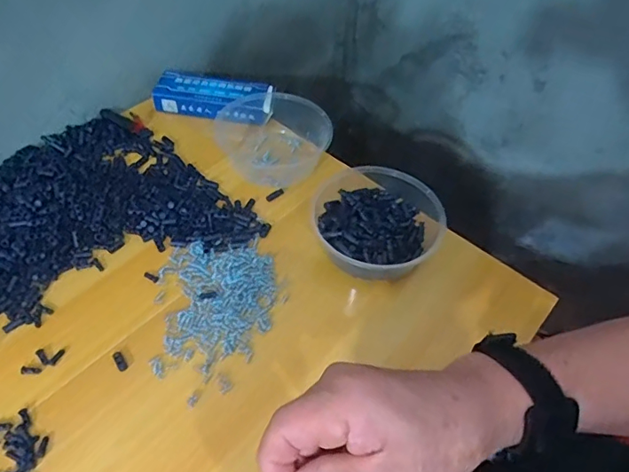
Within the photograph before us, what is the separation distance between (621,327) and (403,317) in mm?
232

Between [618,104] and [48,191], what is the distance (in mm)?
756

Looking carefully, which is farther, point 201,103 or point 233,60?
point 233,60

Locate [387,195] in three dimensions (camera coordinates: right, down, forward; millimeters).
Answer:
(84, -46, 577)

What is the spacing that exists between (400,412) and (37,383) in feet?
1.176

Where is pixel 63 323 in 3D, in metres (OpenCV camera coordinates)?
(-0.245, 0.085, 0.490)

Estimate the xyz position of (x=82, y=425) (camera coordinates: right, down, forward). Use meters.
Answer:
(-0.201, 0.164, 0.433)

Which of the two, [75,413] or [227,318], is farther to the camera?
[227,318]

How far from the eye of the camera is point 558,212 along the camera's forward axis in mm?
916

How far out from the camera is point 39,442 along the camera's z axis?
0.420 meters

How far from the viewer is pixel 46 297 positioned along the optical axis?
1.656 feet

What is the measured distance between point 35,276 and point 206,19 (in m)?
0.437

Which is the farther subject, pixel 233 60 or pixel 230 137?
pixel 233 60

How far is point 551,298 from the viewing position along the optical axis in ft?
1.757

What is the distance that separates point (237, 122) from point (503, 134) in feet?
1.599

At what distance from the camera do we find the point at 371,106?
104.6cm

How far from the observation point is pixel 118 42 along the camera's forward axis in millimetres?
653

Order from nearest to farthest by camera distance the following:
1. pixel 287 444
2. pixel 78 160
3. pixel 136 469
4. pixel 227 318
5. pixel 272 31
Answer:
pixel 287 444
pixel 136 469
pixel 227 318
pixel 78 160
pixel 272 31

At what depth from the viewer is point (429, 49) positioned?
2.845ft

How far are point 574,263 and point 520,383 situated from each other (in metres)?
0.777

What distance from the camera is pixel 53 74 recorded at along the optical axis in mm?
602

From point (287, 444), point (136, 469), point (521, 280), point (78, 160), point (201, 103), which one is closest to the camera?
point (287, 444)

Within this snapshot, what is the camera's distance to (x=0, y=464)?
40.6 cm
